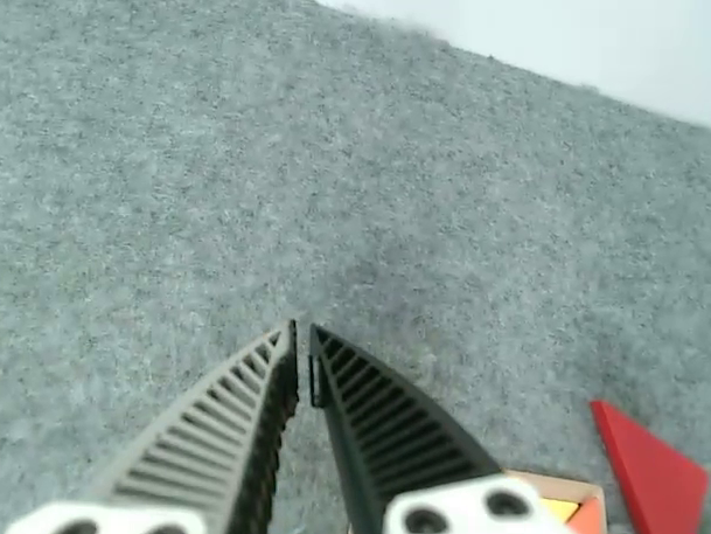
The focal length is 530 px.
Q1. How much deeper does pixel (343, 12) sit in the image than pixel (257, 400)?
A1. 153 mm.

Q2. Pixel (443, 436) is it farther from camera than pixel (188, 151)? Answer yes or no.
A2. No.

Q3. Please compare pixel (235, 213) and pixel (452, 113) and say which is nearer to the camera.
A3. Pixel (235, 213).

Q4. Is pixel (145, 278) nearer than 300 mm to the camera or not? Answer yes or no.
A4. Yes.

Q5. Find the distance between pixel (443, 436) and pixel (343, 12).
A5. 221 mm.

